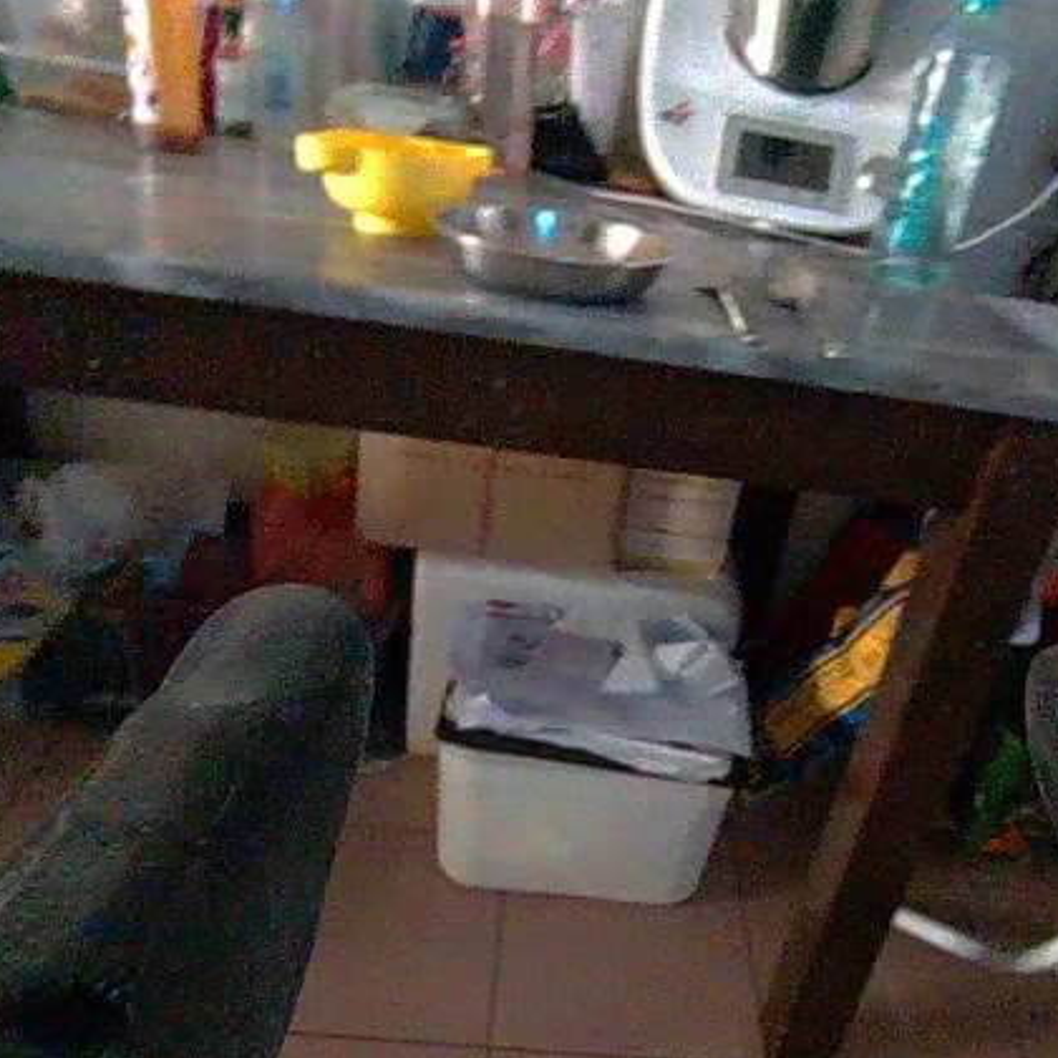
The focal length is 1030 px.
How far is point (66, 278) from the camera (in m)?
0.552
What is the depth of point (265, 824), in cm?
7.3
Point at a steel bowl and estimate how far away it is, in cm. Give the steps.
Location: (603, 265)
Opposite edges: (442, 234), (664, 266)
Span in pixels = sqrt((664 - 442)**2 + (266 - 234)**2) = 224 px
True span ~ 13.1 cm
Distance from the camera = focal length * true span / span in pixels = 1030 * 13.1 / 224 = 60.2 cm
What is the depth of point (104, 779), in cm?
6.9
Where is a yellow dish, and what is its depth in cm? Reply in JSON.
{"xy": [394, 182], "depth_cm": 65.6}
